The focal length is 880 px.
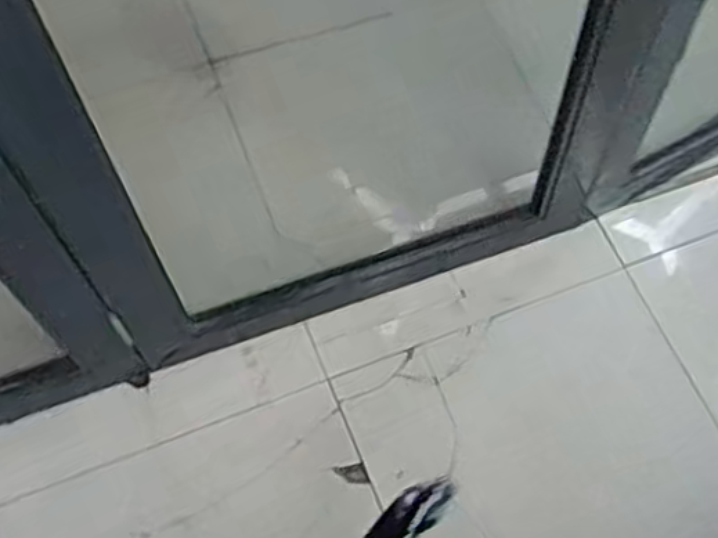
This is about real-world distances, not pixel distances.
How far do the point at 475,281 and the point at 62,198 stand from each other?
752 millimetres

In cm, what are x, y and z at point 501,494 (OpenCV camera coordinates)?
(23.6, 37.3, 141.6)

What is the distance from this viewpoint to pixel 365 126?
1.937 metres

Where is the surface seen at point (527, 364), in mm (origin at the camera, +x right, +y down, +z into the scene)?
(294, 166, 1500)

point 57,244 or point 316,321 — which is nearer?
point 57,244

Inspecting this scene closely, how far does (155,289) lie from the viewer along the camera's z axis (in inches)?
51.46

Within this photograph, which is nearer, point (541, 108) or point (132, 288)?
point (132, 288)

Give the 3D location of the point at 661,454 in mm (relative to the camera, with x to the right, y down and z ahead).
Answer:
(502, 307, 1401)

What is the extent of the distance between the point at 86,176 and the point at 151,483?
23.55 inches

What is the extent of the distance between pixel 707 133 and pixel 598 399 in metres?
0.561

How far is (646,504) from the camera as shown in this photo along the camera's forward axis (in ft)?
4.513

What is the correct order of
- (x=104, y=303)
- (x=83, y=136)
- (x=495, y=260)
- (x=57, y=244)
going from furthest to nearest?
(x=495, y=260) → (x=104, y=303) → (x=57, y=244) → (x=83, y=136)

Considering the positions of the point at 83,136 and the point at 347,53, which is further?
the point at 347,53

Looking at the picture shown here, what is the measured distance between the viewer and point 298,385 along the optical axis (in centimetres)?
149.7

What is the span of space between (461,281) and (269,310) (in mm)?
345

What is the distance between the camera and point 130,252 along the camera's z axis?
120.3 cm

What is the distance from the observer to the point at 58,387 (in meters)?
1.460

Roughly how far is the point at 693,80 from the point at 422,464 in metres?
0.856

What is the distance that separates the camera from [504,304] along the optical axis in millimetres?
1542

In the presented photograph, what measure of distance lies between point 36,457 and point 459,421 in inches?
27.07

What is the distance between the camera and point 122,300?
1.294 metres

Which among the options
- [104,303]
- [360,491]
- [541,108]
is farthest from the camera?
[541,108]

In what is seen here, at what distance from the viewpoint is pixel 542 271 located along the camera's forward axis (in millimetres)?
1547
